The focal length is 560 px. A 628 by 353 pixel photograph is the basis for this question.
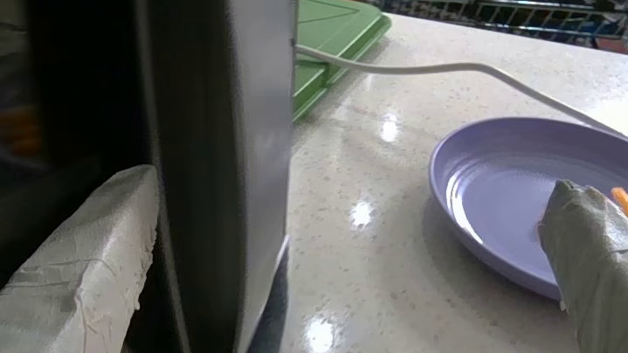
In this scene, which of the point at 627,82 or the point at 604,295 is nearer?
the point at 604,295

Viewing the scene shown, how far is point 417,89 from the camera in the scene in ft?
1.694

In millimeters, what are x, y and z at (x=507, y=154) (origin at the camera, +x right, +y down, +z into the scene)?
(145, -16, 431)

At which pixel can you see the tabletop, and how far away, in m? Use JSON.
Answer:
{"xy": [434, 343], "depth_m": 0.295}

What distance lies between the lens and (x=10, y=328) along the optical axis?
0.079m

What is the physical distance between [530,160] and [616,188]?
0.199 ft

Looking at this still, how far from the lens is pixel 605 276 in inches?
3.99

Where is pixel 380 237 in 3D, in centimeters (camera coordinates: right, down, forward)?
(4.2, 3.9, 35.8)

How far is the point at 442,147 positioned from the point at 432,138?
6.7cm

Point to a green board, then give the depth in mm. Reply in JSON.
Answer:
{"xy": [334, 38], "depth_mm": 536}

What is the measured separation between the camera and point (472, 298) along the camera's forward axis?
0.324 meters

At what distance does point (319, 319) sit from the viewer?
30.2cm

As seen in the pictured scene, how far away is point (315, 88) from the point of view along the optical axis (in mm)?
477

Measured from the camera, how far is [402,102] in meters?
0.496

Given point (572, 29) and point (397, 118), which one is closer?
point (397, 118)

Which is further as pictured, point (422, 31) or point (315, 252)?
point (422, 31)

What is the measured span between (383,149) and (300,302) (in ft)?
0.546

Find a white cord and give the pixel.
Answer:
(434,68)

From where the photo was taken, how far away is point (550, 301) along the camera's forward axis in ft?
1.076

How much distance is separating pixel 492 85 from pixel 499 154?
0.428ft
